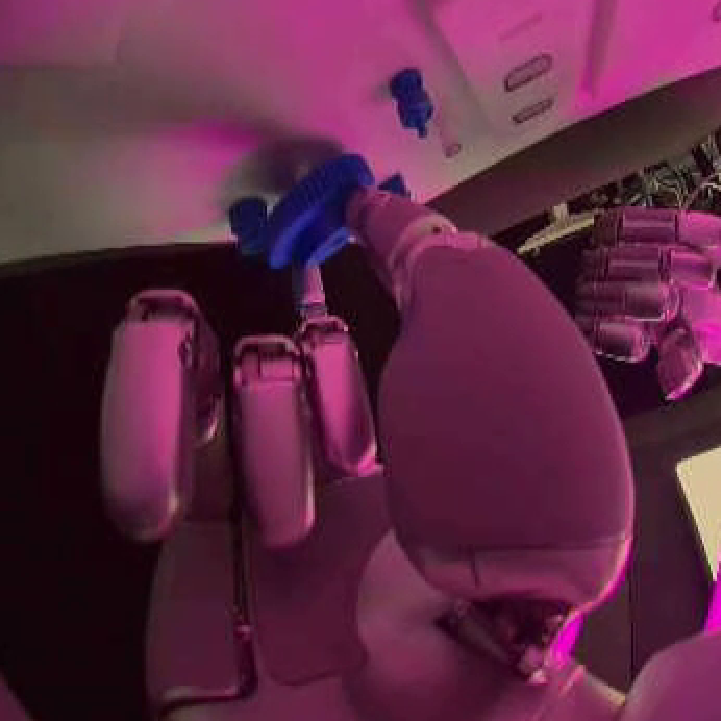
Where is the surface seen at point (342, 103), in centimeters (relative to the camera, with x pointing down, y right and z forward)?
(-7.8, -0.8, 8.9)

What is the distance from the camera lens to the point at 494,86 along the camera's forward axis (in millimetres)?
85

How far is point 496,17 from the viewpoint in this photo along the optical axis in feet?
0.169

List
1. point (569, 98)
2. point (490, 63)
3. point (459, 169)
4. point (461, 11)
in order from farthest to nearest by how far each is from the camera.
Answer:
point (459, 169) → point (569, 98) → point (490, 63) → point (461, 11)

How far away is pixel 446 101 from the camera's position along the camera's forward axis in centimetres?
10.0

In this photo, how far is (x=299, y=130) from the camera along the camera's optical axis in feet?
0.316

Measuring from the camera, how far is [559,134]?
151 mm

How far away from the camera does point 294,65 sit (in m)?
0.065

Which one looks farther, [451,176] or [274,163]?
[451,176]

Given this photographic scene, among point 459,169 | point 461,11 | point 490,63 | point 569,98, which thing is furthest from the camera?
point 459,169

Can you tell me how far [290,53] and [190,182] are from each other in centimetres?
6.7

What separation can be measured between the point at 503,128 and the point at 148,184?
0.177 metres

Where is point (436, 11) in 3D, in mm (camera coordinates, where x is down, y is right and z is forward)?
(-76, 20, 50)

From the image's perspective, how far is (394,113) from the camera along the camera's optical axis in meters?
0.103

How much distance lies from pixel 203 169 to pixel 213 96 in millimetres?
37

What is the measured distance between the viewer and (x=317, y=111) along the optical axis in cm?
8.9

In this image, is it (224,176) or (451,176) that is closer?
(224,176)

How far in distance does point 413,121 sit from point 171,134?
8.7 centimetres

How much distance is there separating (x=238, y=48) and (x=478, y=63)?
8.1 cm

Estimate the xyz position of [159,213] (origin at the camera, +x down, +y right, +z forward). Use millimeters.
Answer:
(-53, -100, 110)

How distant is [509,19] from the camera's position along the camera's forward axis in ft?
0.171

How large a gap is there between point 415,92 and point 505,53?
3.7 cm
